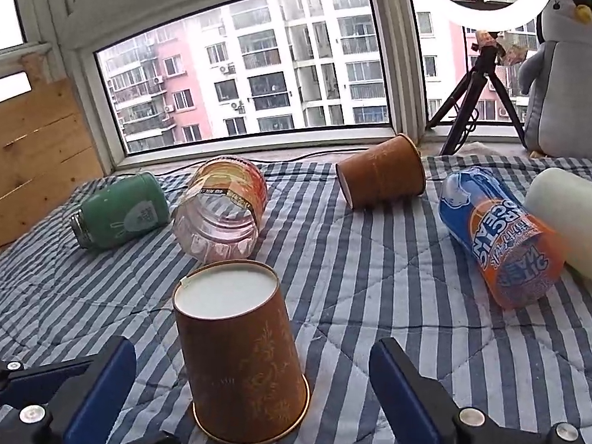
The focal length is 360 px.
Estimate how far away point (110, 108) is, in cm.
82.7
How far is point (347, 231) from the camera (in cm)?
36.0
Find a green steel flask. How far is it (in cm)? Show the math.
Location: (129, 208)
Endpoints: (107, 187), (130, 239)
Apparent span = sqrt((130 - 107)^2 + (239 - 187)^2) = 57 px
Physical span: about 7.3 cm
Distance = focal length * physical span / apparent span = 360 * 7.3 / 57 = 46.1 cm
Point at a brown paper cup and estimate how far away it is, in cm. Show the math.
Location: (250, 391)
Endpoints: (185, 364), (293, 343)
Apparent span = sqrt((293 - 185)^2 + (364 - 343)^2) = 110 px
Physical span: about 5.6 cm
Distance = focal length * physical span / apparent span = 360 * 5.6 / 110 = 18.3 cm
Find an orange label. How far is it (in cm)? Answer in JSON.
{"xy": [237, 179], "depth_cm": 35.4}
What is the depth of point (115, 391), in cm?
9.5
